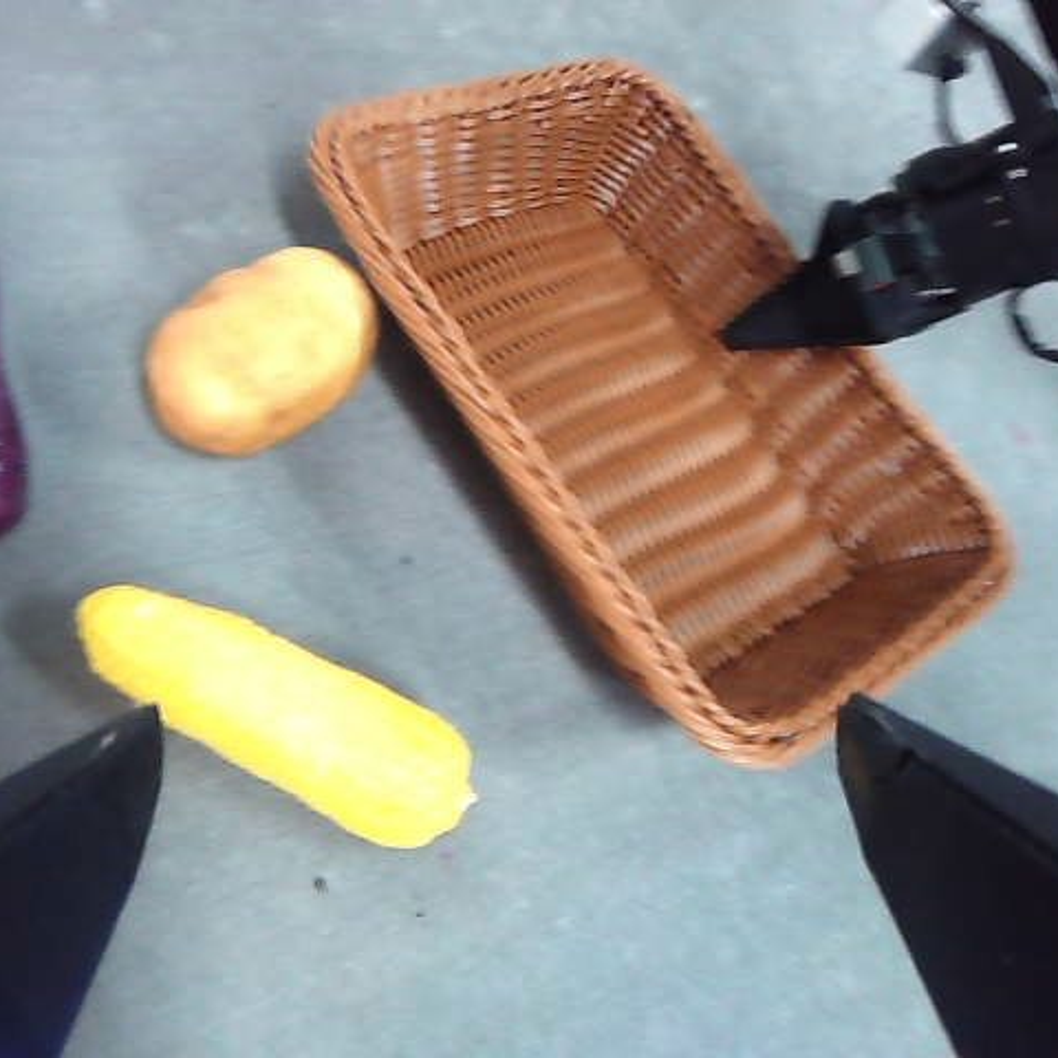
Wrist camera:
I'm curious, which is larger in real life, the potato or the basket located at [664, 397]?
Options: the basket | the potato
the basket
Tell me whether the corn needs to go down or up in the image to reach the basket located at [664, 397].
Options: up | down
up
In relation to the basket located at [664, 397], is the corn right or left in the image?
Options: right | left
left
vertically in the picture, does the potato go down or up to reach the corn?
Options: down | up
down
For the basket located at [664, 397], the stationary target, which direction must the potato be moved horizontally in the image?
Options: right | left
right
